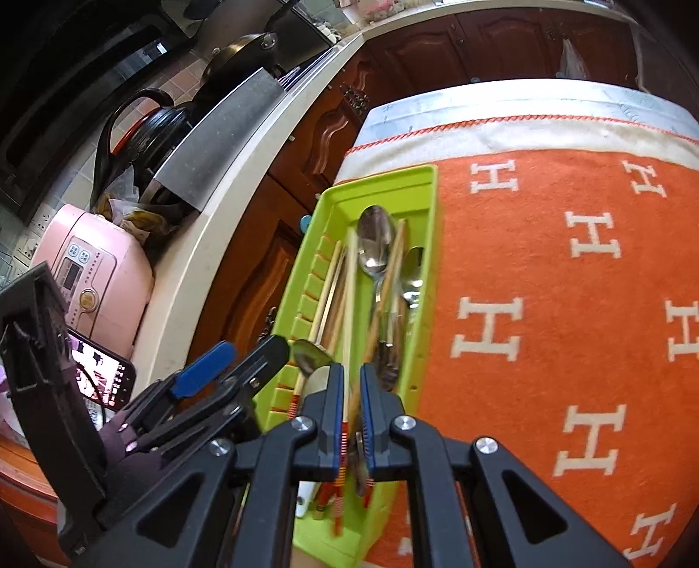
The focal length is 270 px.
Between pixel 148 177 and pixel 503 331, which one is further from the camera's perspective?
pixel 148 177

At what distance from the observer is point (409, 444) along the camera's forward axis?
0.072 metres

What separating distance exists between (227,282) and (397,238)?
0.735 feet

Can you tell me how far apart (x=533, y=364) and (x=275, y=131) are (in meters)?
0.435

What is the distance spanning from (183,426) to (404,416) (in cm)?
8.9

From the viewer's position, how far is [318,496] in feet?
0.521

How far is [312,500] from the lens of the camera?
0.514 ft

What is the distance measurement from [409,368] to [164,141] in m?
0.535

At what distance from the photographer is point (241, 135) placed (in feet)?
1.157

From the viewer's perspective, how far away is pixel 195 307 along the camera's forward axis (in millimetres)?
259

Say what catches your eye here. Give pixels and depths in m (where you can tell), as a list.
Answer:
- red-banded chopstick (347,306): 0.228 m
- green tray (430,244): 0.160 m
- orange cloth (545,283): 0.150 m
- steel spoon (375,244): 0.215 m
- pink cooker (91,279)

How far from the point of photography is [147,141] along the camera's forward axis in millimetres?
313

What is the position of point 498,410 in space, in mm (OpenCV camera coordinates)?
(92, 69, 138)

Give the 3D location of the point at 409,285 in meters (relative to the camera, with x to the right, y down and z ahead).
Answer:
(0.043, -0.011, 0.195)

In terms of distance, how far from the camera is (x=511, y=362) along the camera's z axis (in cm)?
14.6

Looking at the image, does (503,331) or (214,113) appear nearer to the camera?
(503,331)

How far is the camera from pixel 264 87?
14.81 inches

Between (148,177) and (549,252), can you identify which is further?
(148,177)
